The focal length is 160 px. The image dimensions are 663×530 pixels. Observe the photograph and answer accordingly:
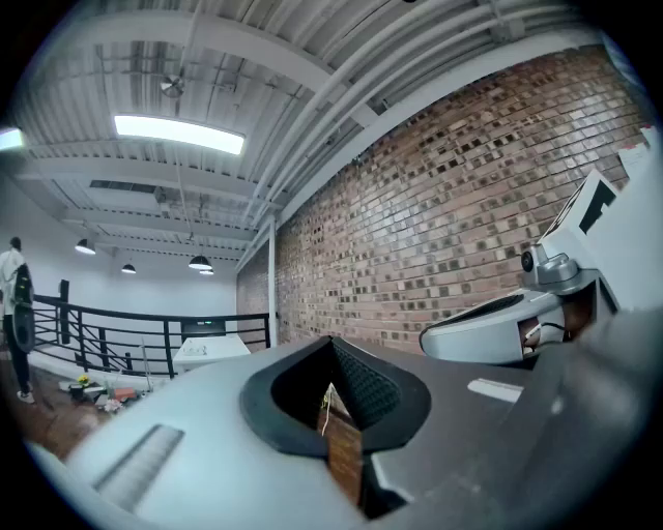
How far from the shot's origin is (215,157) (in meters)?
1.640

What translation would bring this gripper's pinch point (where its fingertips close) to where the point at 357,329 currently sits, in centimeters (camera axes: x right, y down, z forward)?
(19.2, 46.8, 102.0)

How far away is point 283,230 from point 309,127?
1.537 metres

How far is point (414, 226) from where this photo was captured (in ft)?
2.824

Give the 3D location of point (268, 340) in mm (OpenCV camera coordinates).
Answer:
(-986, 1234, 2209)

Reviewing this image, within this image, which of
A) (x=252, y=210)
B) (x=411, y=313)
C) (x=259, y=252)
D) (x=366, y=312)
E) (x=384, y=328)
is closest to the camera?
(x=411, y=313)

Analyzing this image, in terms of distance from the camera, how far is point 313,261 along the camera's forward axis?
1.682 metres

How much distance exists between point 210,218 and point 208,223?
257 mm

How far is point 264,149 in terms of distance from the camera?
1719 millimetres

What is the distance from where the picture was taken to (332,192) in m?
1.529

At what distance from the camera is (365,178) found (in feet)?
3.903

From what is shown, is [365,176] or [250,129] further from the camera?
[250,129]

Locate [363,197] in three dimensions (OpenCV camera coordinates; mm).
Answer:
(253, -522, 1198)

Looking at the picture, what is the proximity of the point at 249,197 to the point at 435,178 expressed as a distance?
2427 mm

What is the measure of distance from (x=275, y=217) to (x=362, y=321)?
215.7 centimetres

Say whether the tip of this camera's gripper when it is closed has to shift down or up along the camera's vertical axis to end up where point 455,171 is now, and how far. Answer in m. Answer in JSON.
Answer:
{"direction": "up", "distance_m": 0.557}

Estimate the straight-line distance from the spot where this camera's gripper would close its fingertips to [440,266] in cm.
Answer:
84.3

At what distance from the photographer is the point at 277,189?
6.939 feet

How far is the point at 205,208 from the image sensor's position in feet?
7.735

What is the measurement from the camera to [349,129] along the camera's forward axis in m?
1.539

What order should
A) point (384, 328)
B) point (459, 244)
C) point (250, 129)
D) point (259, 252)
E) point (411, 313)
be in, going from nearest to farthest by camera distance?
point (459, 244)
point (411, 313)
point (384, 328)
point (250, 129)
point (259, 252)

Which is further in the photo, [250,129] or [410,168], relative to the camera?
[250,129]

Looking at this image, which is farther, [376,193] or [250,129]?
[250,129]

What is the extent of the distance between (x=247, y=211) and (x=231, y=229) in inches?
69.77

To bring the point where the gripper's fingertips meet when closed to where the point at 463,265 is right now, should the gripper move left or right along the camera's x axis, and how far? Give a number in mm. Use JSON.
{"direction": "right", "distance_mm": 643}

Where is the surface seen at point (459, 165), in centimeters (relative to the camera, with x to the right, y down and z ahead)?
(70.6, -53.6, 64.0)

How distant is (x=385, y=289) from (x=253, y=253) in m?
4.055
